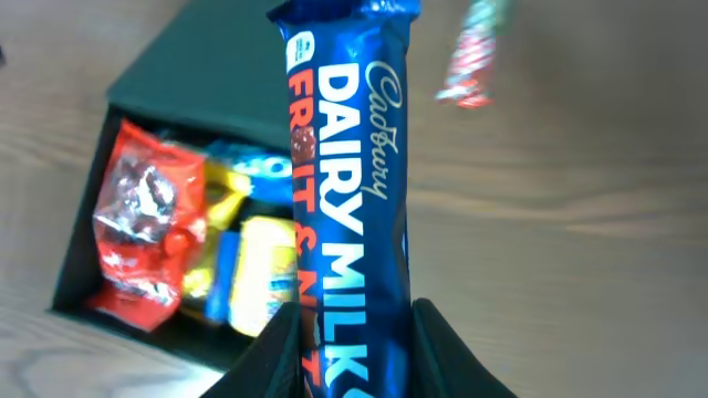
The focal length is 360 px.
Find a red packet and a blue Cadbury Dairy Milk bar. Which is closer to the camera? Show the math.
Red packet: pixel (151, 208), depth ≈ 28.3 cm
Blue Cadbury Dairy Milk bar: pixel (345, 34), depth ≈ 8.3 cm
Compare the depths: 8.3 < 28.3
Closer: blue Cadbury Dairy Milk bar
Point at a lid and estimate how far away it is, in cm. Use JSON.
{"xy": [205, 82], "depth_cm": 29.7}
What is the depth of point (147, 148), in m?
0.29
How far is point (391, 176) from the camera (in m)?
0.08
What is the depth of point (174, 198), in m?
0.28
